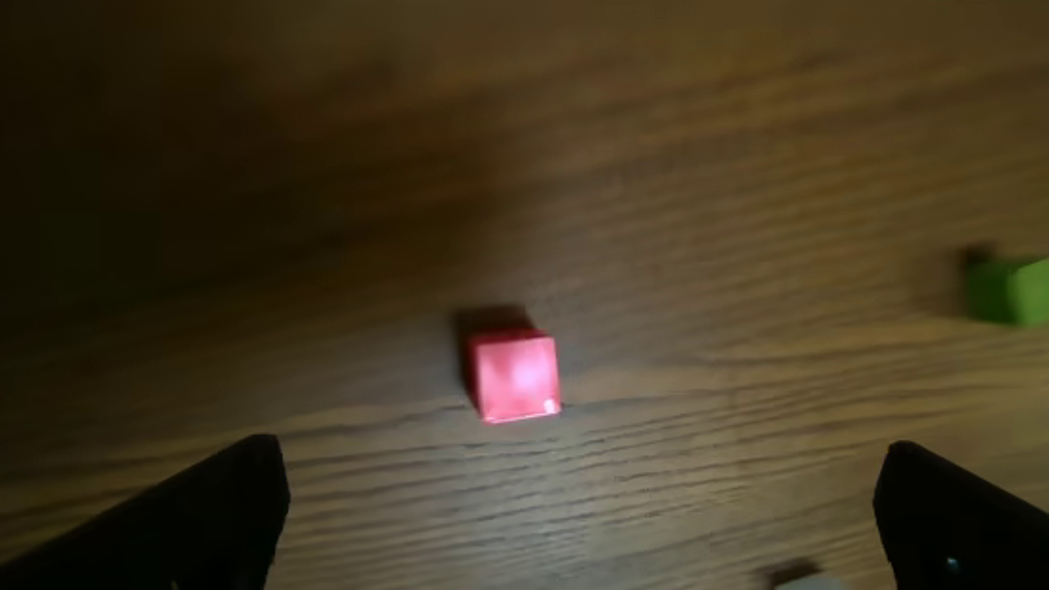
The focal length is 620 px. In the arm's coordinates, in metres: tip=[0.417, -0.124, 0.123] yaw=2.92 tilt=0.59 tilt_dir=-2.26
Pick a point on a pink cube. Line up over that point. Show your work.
Pink cube: pixel (511, 374)
Where the gripper would land: (484, 375)
Offset right in the image ≈ 0.008 m
Offset up in the image ≈ 0.000 m
Image right, in the arm's axes = (cos(yaw), sin(yaw)) = (cos(2.92), sin(2.92)) = (-0.976, 0.220)
Image up, in the arm's axes = (-sin(yaw), cos(yaw)) = (-0.220, -0.976)
Move = offset right × image right + offset up × image up = 0.008 × (-0.976, 0.220) + 0.000 × (-0.220, -0.976) = (-0.008, 0.002) m
Goal = tip + move = (0.417, -0.124) + (-0.008, 0.002) = (0.409, -0.122) m
Distance to move = √((-0.008)² + 0.002²) = 0.008 m
Lined up before moving (within 0.02 m)? 0.008 < 0.02, so yes
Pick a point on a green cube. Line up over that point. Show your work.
Green cube: pixel (1013, 287)
Where the gripper would land: (484, 375)
Offset right in the image ≈ 0.228 m
Offset up in the image ≈ 0.035 m
Image right, in the arm's axes = (cos(yaw), sin(yaw)) = (cos(2.92), sin(2.92)) = (-0.976, 0.220)
Image up, in the arm's axes = (-sin(yaw), cos(yaw)) = (-0.220, -0.976)
Move = offset right × image right + offset up × image up = 0.228 × (-0.976, 0.220) + 0.035 × (-0.220, -0.976) = (-0.230, 0.016) m
Goal = tip + move = (0.417, -0.124) + (-0.230, 0.016) = (0.187, -0.108) m
Distance to move = √((-0.230)² + 0.016²) = 0.231 m
Lined up before moving (within 0.02 m)? 0.231 ≥ 0.02, so no
